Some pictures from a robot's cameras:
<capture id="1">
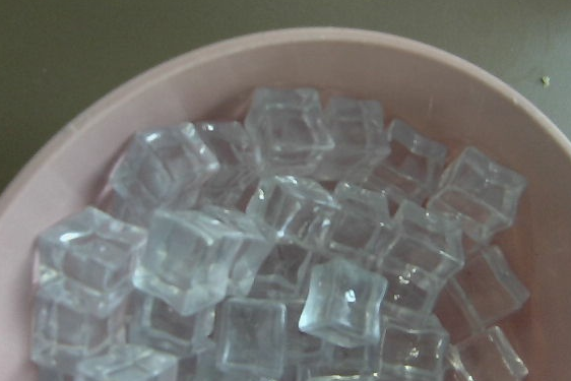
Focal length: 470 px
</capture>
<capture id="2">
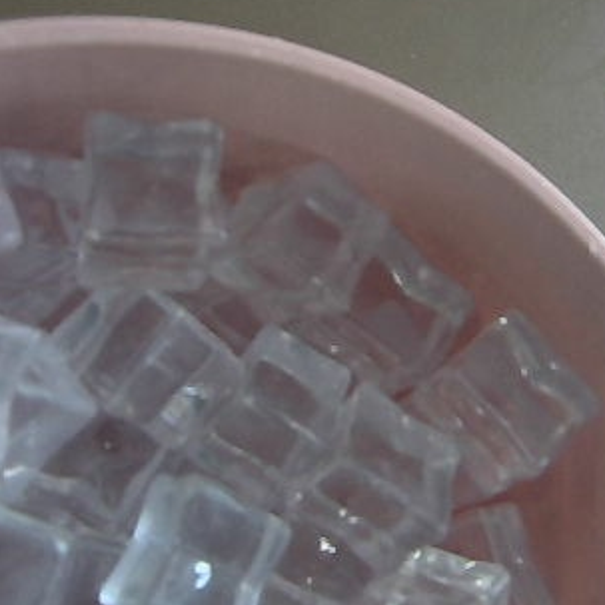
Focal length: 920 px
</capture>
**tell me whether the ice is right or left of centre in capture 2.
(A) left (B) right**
A

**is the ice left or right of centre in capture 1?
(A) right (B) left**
A

